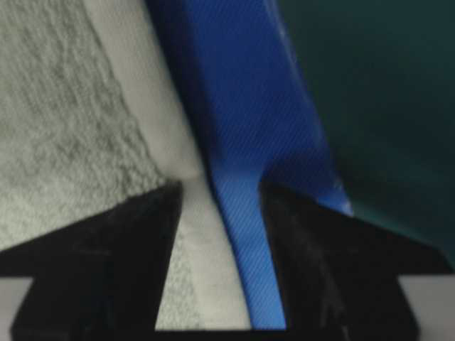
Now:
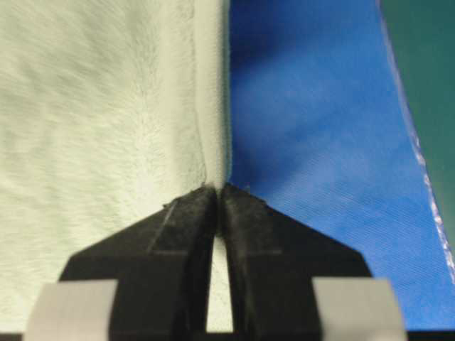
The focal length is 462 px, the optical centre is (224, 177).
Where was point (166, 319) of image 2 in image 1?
on the gripper
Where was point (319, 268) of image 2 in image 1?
on the gripper
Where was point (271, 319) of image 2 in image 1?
on the gripper
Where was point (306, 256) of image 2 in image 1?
on the gripper
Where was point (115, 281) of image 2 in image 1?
on the gripper
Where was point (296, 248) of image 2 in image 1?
on the gripper
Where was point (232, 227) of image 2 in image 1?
on the gripper
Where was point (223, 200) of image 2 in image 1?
on the gripper
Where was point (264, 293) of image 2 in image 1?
on the gripper
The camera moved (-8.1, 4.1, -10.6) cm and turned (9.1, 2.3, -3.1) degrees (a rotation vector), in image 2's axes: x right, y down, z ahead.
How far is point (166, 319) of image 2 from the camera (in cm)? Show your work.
Match in image 1: it moves with the camera, so can't triangulate
Depth: about 7.7 cm
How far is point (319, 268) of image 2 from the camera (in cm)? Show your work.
Match in image 1: it moves with the camera, so can't triangulate
Depth: about 8.2 cm
